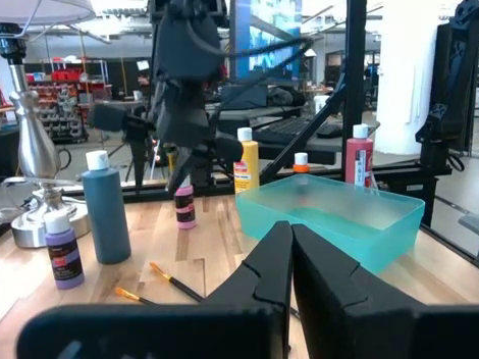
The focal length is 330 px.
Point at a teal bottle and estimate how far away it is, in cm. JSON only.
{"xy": [102, 187], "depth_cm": 45.9}
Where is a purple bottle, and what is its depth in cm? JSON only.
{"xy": [59, 237], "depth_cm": 41.7}
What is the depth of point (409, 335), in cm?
3.8
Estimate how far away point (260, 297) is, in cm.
6.0
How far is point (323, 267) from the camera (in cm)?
7.4
